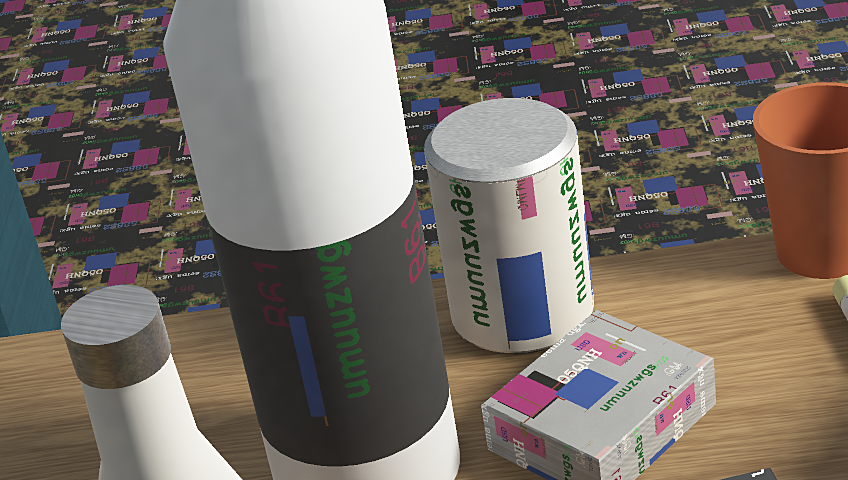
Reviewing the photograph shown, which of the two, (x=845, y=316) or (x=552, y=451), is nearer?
(x=552, y=451)

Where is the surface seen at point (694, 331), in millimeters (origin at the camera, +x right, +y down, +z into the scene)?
(135, 46, 828)

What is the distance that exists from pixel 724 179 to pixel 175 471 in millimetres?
1824

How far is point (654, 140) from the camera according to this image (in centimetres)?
238.1

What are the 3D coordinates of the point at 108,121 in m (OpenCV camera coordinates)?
(-0.505, -0.190, 2.656)

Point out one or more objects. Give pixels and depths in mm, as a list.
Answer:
- box (600, 403): 748 mm

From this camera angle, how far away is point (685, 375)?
756 mm

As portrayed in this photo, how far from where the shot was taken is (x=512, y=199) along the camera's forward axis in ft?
2.544

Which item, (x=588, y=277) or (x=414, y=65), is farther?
(x=414, y=65)

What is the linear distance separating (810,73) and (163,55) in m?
1.079

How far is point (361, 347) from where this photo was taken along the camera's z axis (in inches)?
27.05

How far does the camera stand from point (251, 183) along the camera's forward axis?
2.107 feet

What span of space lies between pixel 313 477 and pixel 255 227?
0.133 meters

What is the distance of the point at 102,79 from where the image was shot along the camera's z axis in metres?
2.781

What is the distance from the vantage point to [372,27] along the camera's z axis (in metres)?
0.632

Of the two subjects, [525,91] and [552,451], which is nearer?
[552,451]

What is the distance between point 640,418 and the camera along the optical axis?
0.736 meters

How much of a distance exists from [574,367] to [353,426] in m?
0.120
